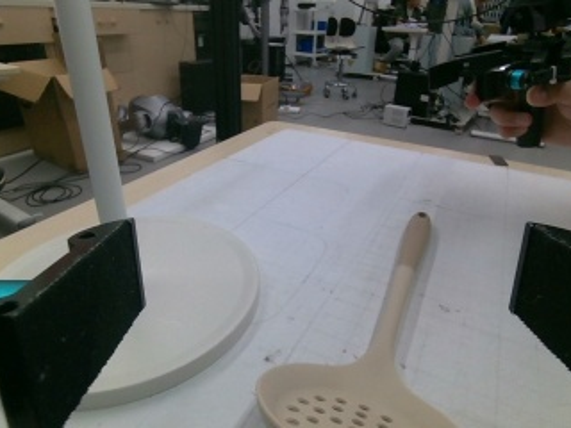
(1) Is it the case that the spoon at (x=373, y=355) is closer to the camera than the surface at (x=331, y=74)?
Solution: yes
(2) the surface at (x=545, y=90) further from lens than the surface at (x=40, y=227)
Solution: no
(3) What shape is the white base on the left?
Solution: The white base is round and flat, like a disc.
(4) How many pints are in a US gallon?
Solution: Eight pints
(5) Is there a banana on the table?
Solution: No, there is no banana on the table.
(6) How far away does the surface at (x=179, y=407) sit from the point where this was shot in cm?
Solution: Maybe 22.2 centimetres.
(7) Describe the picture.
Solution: A beige utensil with holes lies on a white-covered table beside a round white base with a pole, between two black gripper fingers, with a cluttered workspace behind.
